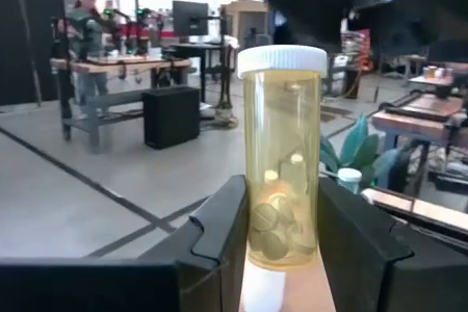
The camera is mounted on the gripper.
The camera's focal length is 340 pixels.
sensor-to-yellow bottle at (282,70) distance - 9.4 centimetres
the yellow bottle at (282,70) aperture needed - 2.1 centimetres
